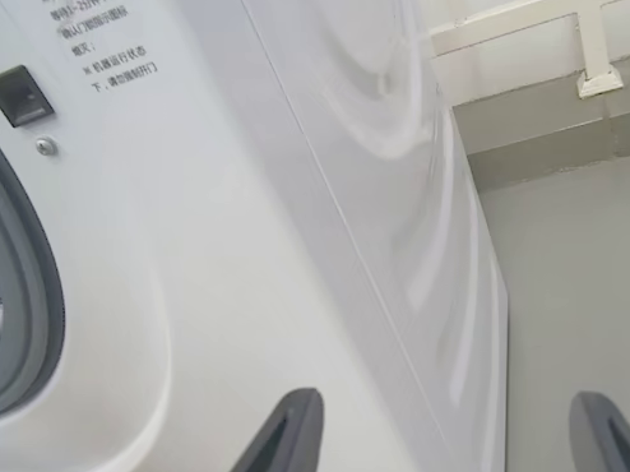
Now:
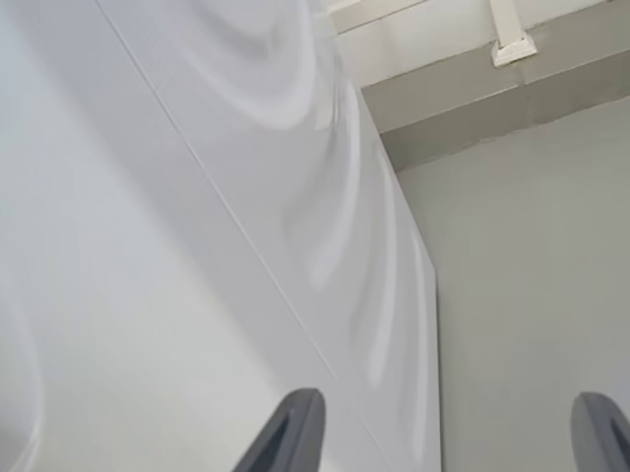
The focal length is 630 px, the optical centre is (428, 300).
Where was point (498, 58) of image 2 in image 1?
[583, 89]
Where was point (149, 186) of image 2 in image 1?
[295, 216]
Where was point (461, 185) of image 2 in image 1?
[538, 212]
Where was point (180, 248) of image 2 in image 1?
[314, 271]
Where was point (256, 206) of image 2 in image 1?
[372, 233]
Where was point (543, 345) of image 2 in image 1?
[613, 377]
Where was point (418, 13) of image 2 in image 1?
[508, 41]
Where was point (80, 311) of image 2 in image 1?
[217, 319]
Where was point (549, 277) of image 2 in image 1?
[622, 310]
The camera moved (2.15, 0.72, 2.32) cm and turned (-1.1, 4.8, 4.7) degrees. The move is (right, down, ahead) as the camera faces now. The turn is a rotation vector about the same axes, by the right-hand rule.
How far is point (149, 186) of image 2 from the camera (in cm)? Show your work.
Match in image 1: (295, 216)
Lens distortion: small
Corrected for the turn = (295, 216) rotated by (1.1, -4.8, -4.7) degrees = (231, 215)
Disparity in x = 231 − 149 = 82 px
Pixels from centre = 231 − 428 = -197 px
Depth = (focal length × move right − pixels from centre × move ahead) / disparity = (630 × 2.15 − (-197) × 2.32) / 82 = (1354.5 − (-457.04)) / 82 = 1811.54 / 82 = 22.1 cm
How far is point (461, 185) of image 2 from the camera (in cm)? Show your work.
Match in image 1: (538, 212)
Lens distortion: small
Corrected for the turn = (538, 212) rotated by (1.1, -4.8, -4.7) degrees = (477, 194)
Disparity in x = 477 − 461 = 16 px
Pixels from centre = 477 − 428 = 49 px
Depth = (focal length × move right − pixels from centre × move ahead) / disparity = (630 × 2.15 − 49 × 2.32) / 16 = (1354.5 − 113.68) / 16 = 1240.82 / 16 = 77.6 cm
